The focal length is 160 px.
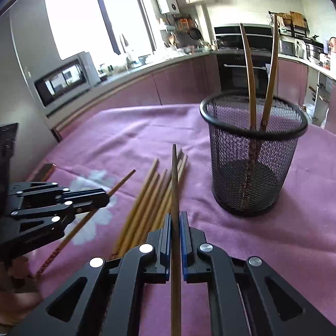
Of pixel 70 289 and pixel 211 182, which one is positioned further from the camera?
pixel 211 182

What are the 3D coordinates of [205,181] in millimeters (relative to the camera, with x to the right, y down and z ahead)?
(44, 16, 180)

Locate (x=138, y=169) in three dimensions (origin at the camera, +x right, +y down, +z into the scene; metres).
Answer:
(-0.043, 0.002, 0.226)

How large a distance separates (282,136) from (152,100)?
1012 mm

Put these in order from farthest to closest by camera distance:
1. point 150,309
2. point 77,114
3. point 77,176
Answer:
point 77,114 > point 77,176 > point 150,309

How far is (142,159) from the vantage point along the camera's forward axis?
24.0 centimetres

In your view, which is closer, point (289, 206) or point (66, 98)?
point (289, 206)

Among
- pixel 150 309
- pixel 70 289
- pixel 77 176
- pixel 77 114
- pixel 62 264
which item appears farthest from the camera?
pixel 77 114

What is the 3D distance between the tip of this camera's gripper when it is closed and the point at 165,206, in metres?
0.04

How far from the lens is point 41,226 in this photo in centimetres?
8.4

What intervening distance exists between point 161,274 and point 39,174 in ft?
1.34

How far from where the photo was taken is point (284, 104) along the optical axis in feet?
0.34

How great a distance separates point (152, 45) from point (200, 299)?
2447 millimetres

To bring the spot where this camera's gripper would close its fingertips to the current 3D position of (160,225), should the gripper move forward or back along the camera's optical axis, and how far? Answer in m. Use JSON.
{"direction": "forward", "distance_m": 0.025}

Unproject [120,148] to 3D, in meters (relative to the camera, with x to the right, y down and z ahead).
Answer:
(-0.089, -0.037, 0.285)

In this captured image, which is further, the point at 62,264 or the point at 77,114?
the point at 77,114

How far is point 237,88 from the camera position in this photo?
1848 millimetres

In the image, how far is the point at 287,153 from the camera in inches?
3.36

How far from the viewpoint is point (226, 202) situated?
0.14 metres

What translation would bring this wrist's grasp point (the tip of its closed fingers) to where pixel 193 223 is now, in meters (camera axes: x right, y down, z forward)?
(0.019, 0.008, 0.019)

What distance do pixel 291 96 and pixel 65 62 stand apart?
2353 mm

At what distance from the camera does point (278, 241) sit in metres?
0.10

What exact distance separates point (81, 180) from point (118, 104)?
2.047ft

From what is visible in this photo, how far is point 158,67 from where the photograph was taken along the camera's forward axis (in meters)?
0.94

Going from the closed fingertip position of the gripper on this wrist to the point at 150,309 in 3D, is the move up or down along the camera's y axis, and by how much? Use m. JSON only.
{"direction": "down", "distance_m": 0.070}

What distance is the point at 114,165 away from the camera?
0.25 m

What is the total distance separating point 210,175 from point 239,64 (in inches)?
83.95
